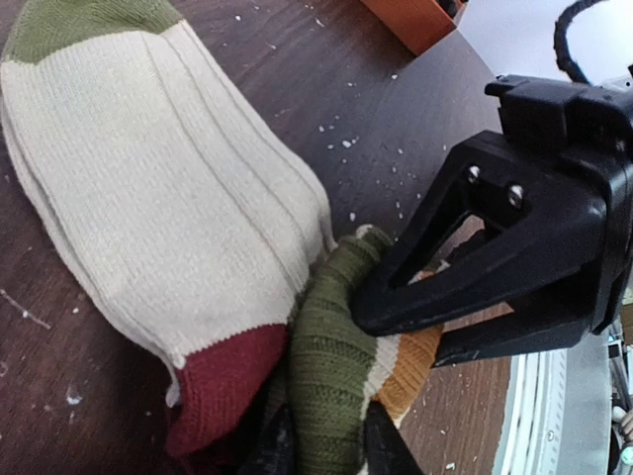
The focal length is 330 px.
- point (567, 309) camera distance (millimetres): 95
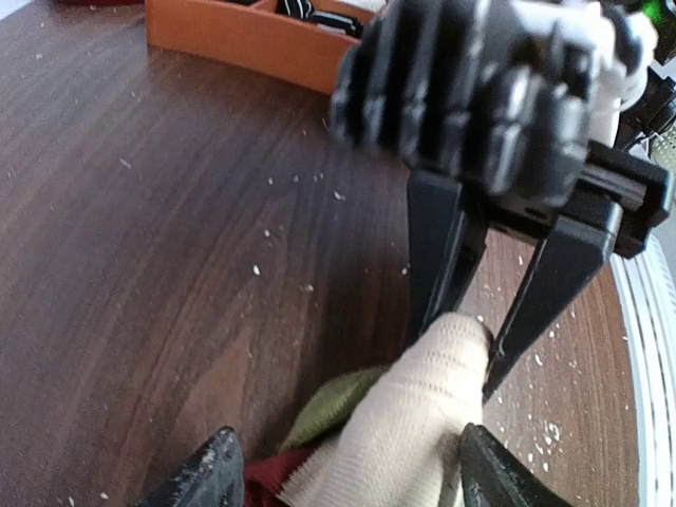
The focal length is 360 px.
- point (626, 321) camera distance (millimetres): 228
